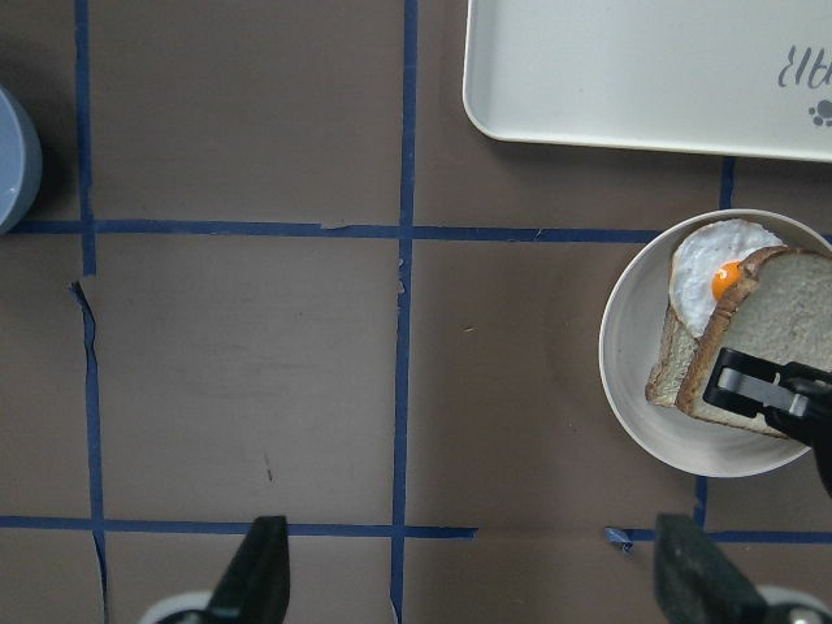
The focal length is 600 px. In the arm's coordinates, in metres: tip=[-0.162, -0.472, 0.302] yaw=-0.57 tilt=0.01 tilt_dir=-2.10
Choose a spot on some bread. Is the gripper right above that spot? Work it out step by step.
Bread: at (772, 317)
Where the gripper would land: (435, 342)
Gap right in the image ≈ 0.240 m
Gap up in the image ≈ 0.021 m
Image right, in the arm's axes = (cos(yaw), sin(yaw)) = (cos(-0.57), sin(-0.57)) = (0.842, -0.540)
Image up, in the arm's axes = (-sin(yaw), cos(yaw)) = (0.540, 0.842)
Move = gap right * image right + gap up * image up = 0.240 * (0.842, -0.540) + 0.021 * (0.540, 0.842) = (0.213, -0.112) m
Goal = tip + move = (-0.162, -0.472) + (0.213, -0.112) = (0.051, -0.584) m
Distance to move = sqrt(0.213^2 + (-0.112)^2) = 0.241 m
Lined up (within 0.02 m)? 0.241 >= 0.02, so no
